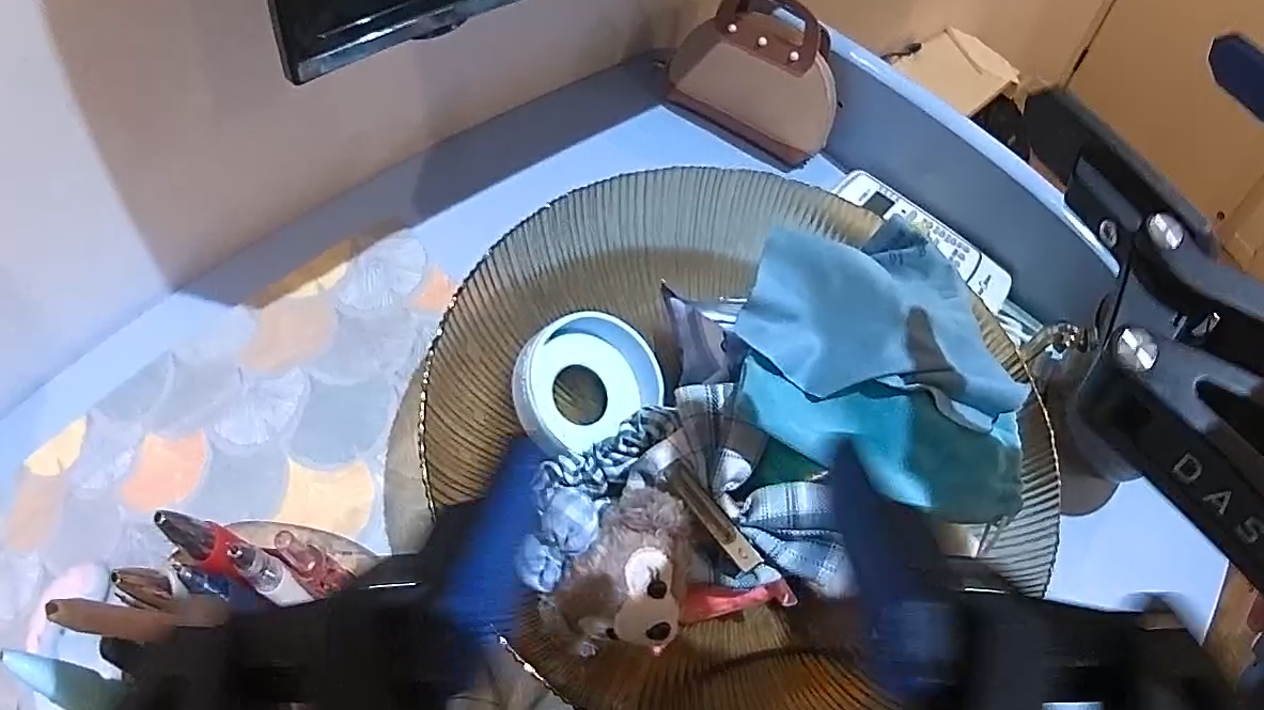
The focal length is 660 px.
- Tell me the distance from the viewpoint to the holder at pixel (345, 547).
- Somewhere near 5.4 inches.
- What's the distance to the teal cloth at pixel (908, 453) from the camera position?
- I'd say 8.7 inches.
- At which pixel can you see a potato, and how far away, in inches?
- I'd need a view that shows the potato, and this one doesn't.
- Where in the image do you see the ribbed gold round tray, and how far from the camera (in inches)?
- (566, 239), 11.5 inches
